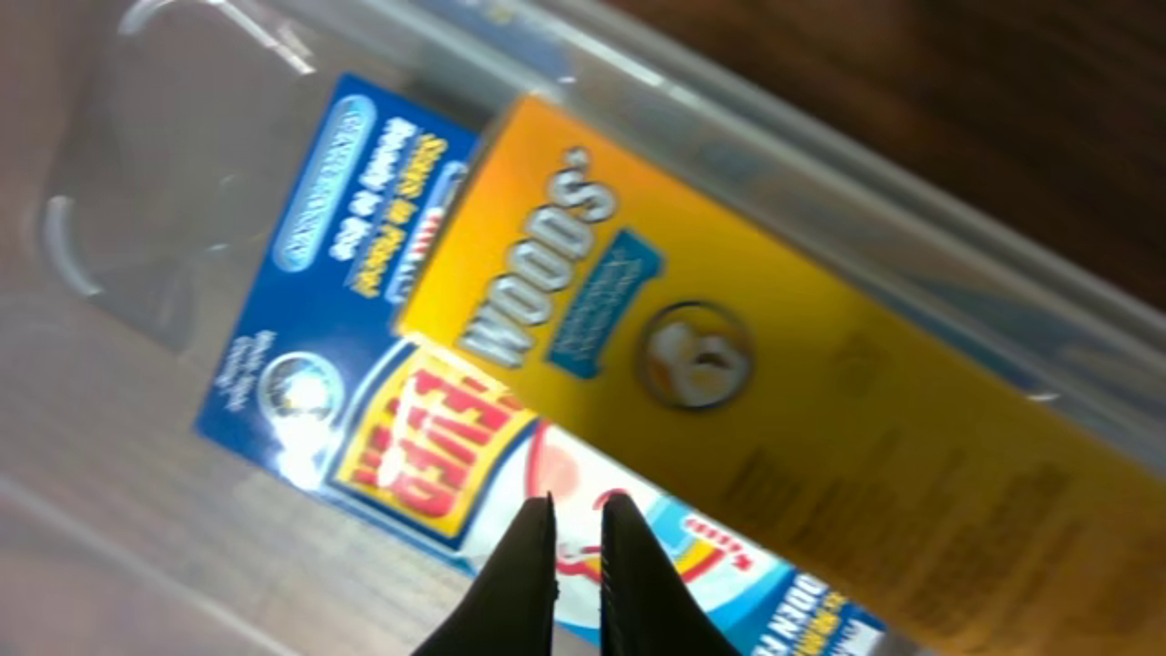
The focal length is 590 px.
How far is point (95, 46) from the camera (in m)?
0.174
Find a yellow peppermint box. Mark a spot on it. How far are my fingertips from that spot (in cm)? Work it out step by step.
Where the fingertips would meet: at (576, 542), depth ≈ 9.5 cm
Yellow peppermint box: at (662, 328), depth ≈ 8.4 cm
Forward = object depth - fingertip depth = 8.4 - 9.5 = -1.1 cm
Right of the fingertips ≈ 1.2 cm
Down from the fingertips ≈ -3.4 cm
Distance = √(forward² + right² + down²) = √((-1.1)² + 1.2² + (-3.4)²) = 3.8 cm
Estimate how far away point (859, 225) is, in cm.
16.3
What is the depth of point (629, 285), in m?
0.084
